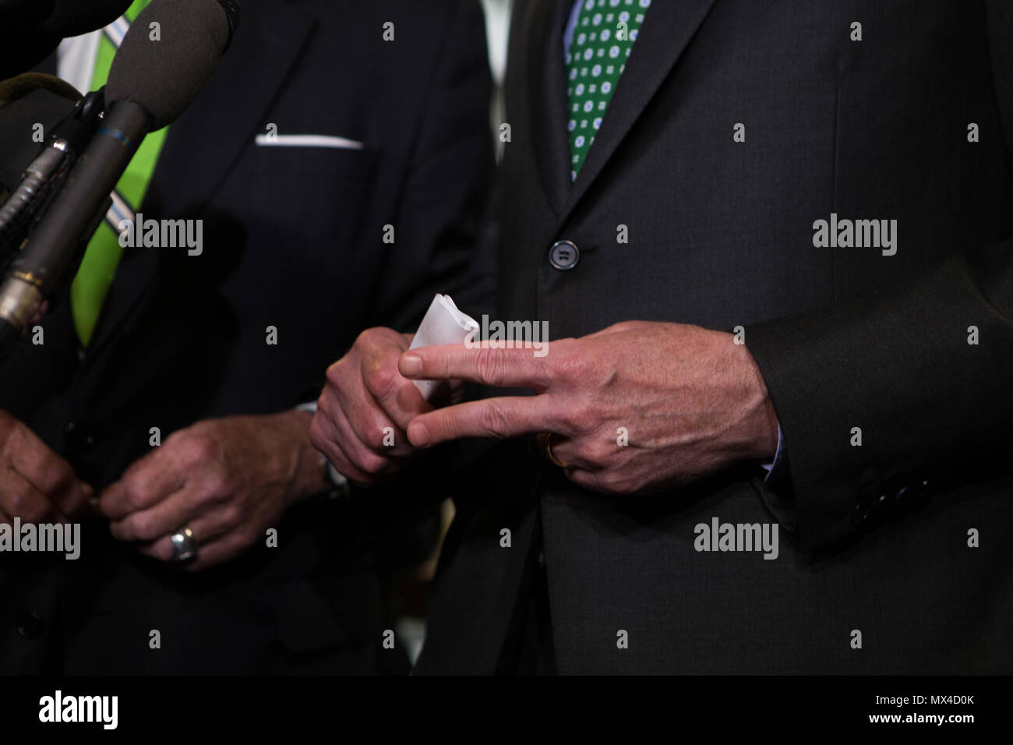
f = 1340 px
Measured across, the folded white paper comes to 25 mm.
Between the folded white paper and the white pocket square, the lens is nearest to the folded white paper.
